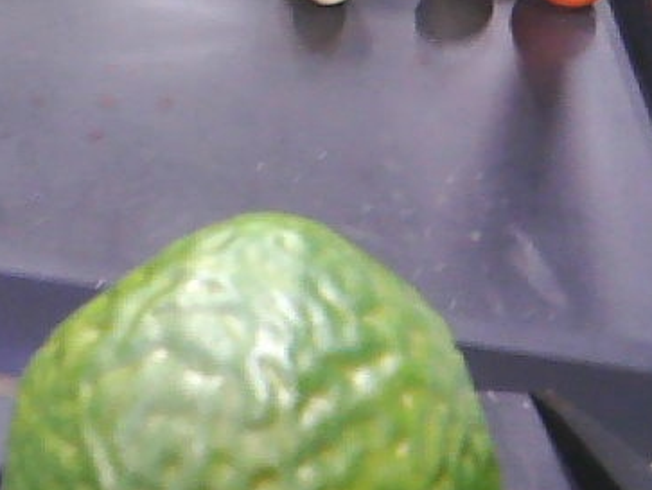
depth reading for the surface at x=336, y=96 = 0.89 m.
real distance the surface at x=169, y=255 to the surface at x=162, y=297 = 0.01 m.
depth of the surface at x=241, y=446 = 0.09 m.
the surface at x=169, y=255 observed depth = 0.11 m.
